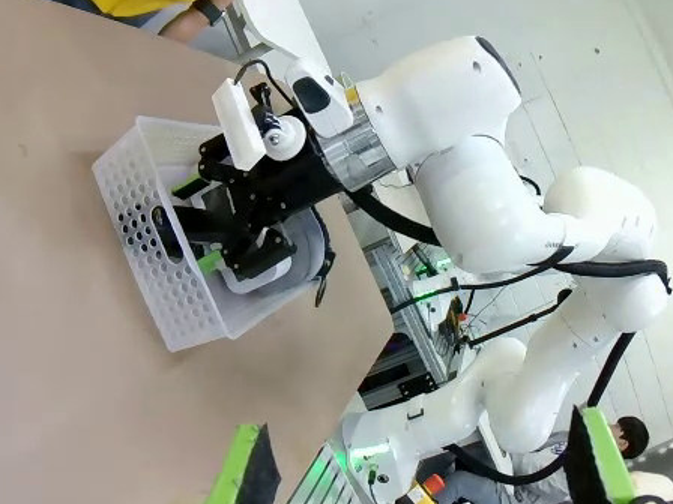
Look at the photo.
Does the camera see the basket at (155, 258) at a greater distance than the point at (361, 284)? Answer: No.
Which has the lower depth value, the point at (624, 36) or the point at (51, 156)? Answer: The point at (51, 156).
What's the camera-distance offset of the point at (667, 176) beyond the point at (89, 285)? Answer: Around 258.1cm.
